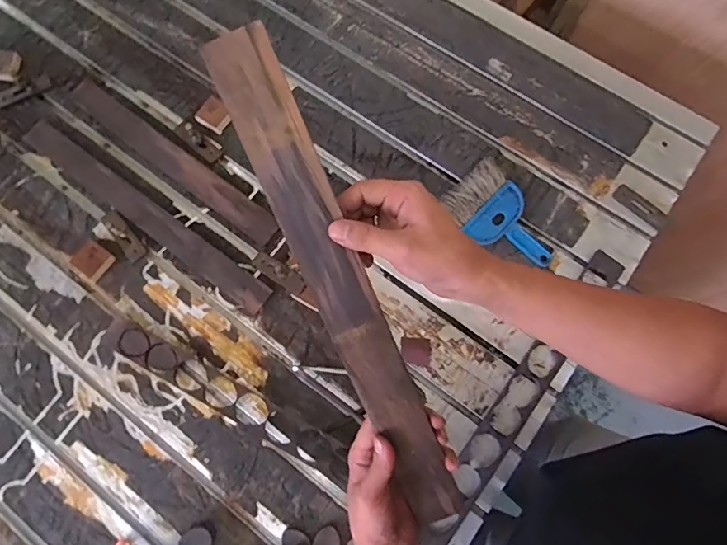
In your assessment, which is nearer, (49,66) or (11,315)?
(11,315)

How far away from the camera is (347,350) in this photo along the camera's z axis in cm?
40.6

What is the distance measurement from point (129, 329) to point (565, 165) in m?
0.757

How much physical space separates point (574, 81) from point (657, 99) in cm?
13.9

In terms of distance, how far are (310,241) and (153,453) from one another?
50.2cm

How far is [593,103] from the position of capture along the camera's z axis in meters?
0.829

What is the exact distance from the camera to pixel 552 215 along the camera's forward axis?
0.790m

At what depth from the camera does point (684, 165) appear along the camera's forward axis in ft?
2.655

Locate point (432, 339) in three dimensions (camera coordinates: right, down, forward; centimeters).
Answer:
(10.5, 10.1, 73.8)

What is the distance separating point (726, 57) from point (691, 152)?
308 millimetres

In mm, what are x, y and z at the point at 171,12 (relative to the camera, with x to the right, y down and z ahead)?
(-365, -493, 868)

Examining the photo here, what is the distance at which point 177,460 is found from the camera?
689mm

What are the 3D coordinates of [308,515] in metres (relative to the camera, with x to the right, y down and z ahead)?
(-0.078, 0.337, 0.673)

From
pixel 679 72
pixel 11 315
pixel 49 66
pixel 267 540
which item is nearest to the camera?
pixel 267 540

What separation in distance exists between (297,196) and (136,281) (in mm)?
500

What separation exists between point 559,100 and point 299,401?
2.194 ft

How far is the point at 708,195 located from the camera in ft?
3.855

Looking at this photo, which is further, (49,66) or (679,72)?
(679,72)

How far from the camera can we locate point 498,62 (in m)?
0.844

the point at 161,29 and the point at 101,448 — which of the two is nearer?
the point at 101,448

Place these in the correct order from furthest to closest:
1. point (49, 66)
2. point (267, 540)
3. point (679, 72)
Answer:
point (679, 72)
point (49, 66)
point (267, 540)

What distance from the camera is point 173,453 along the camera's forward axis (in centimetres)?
69.0

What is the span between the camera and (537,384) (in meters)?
0.725
